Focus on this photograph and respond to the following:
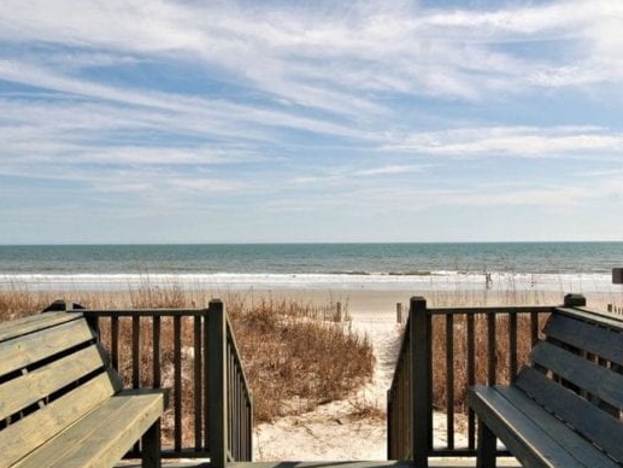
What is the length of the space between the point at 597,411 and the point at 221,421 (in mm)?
2247

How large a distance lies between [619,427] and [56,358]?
3007 millimetres

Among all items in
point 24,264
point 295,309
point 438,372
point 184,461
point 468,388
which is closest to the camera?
point 468,388

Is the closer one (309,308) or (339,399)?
(339,399)

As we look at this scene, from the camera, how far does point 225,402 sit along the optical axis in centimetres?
411

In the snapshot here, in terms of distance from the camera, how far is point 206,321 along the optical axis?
13.7 ft

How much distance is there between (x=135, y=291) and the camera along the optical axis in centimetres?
2111

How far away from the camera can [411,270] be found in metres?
39.0

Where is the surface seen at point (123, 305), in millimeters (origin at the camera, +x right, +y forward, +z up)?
(-4535, 15102, -1739)

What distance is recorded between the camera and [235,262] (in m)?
50.3

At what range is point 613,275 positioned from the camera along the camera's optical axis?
615 cm

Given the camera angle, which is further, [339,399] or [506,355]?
[506,355]

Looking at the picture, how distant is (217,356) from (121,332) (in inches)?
216

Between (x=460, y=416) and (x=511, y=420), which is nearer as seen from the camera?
(x=511, y=420)

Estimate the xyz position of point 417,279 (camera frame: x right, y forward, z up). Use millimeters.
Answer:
(4974, 29340, -2138)

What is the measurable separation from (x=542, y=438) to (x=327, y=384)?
15.5 feet

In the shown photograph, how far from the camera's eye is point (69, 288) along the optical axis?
85.5 feet

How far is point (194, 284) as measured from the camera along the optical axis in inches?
1081

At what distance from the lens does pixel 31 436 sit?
2.80m

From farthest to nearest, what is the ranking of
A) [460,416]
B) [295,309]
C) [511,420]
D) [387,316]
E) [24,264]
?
[24,264] > [387,316] > [295,309] > [460,416] > [511,420]

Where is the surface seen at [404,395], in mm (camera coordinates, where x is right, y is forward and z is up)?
(684, 4578, -1187)

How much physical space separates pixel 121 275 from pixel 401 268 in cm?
1823

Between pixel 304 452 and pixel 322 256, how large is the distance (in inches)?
2100
